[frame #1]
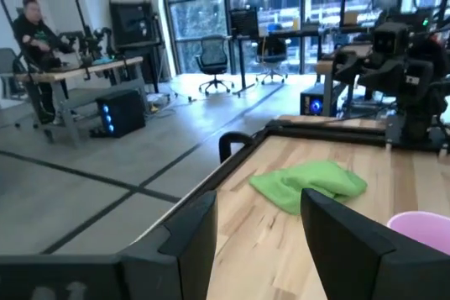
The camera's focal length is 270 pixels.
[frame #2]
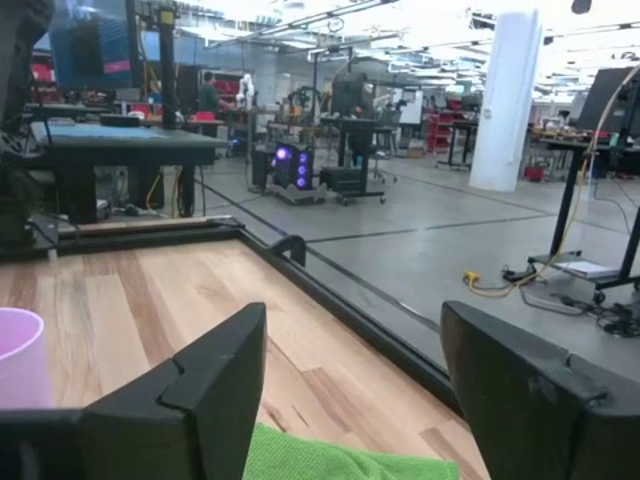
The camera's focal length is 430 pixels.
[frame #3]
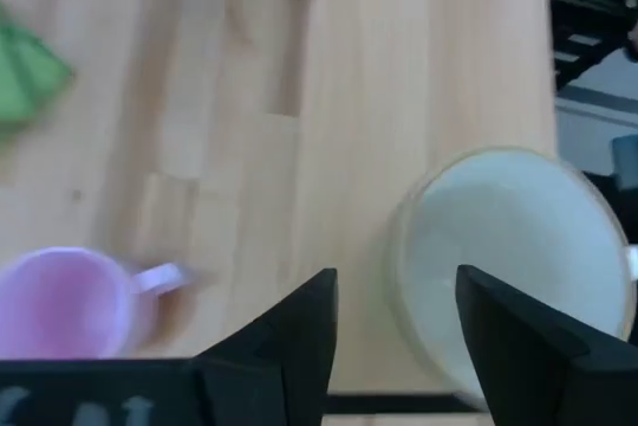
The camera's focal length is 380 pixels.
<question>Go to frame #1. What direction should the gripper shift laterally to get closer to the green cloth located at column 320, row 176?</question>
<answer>Right.</answer>
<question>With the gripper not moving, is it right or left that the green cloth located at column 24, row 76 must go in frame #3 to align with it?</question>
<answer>Right.</answer>
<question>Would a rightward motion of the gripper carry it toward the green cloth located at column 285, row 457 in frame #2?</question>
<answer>Nope.</answer>
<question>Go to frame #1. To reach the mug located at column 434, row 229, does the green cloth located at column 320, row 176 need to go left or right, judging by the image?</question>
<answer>Right.</answer>
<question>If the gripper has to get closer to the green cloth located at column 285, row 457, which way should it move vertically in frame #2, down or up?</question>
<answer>Down.</answer>
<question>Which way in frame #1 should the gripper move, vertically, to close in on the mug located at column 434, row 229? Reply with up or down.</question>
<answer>Down.</answer>
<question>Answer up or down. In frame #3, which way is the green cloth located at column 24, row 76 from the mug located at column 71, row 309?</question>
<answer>Up.</answer>
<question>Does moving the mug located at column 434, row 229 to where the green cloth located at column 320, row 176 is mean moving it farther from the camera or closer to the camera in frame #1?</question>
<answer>Farther.</answer>
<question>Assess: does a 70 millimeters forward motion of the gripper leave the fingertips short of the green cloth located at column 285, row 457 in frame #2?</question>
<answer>Yep.</answer>
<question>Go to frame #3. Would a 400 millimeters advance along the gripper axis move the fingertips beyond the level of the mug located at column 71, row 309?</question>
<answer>Yep.</answer>
